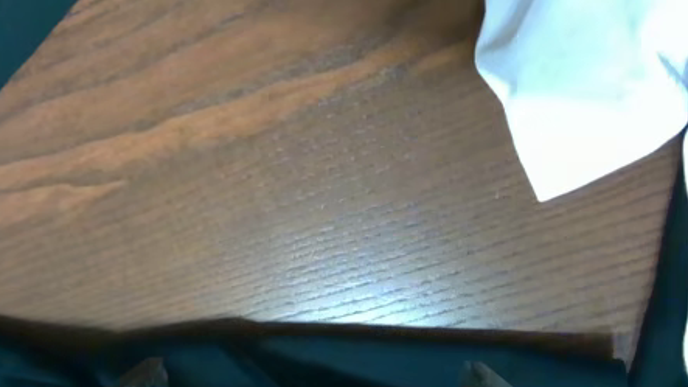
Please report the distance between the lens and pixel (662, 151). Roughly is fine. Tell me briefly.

7 inches, roughly.

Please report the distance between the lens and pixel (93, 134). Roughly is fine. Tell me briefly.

9 inches, roughly.

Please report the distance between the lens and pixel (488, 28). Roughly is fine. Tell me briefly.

7 inches, roughly.

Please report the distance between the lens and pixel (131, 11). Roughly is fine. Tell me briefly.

9 inches, roughly.

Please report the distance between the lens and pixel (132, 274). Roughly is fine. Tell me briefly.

9 inches, roughly.

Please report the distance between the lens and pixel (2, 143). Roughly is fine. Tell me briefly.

10 inches, roughly.

